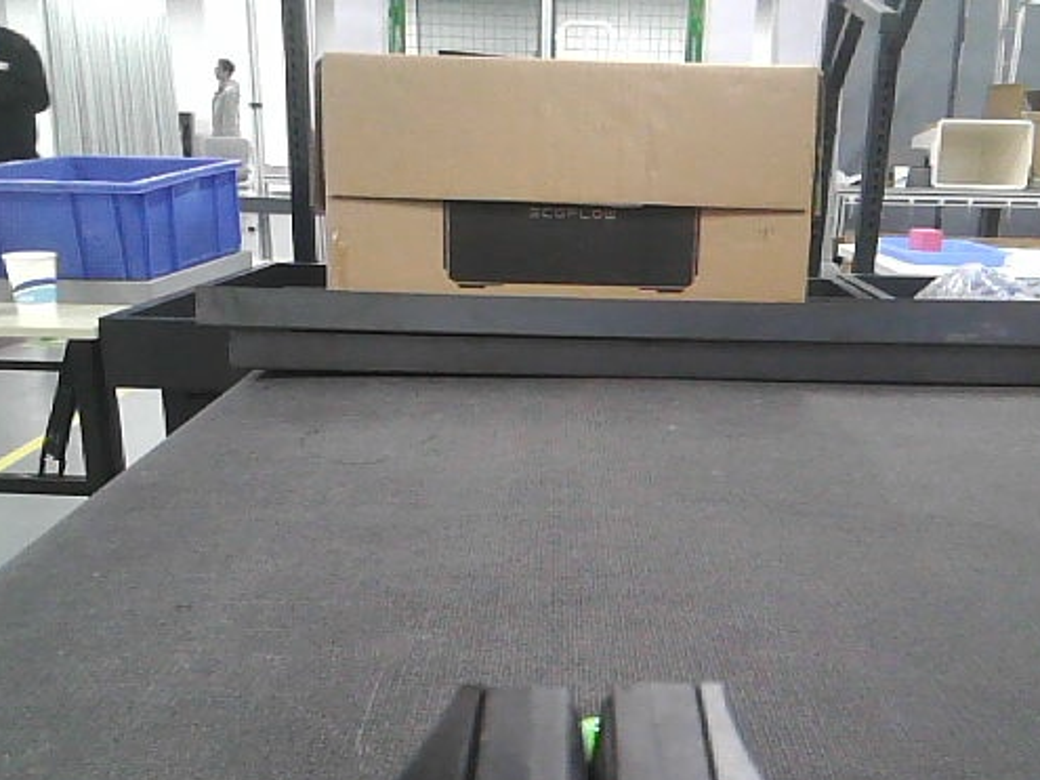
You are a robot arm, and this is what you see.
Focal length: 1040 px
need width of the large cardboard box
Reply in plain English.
The real-world width of the large cardboard box is close to 20.1 cm.
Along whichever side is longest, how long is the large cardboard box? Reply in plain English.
The longest measurement of the large cardboard box is around 43.1 cm.
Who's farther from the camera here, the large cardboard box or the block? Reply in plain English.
Given the large cardboard box and the block, the farther one from the lens is the large cardboard box.
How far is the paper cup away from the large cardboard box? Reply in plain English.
Taking depth into account, the paper cup and the large cardboard box are 81.2 cm apart.
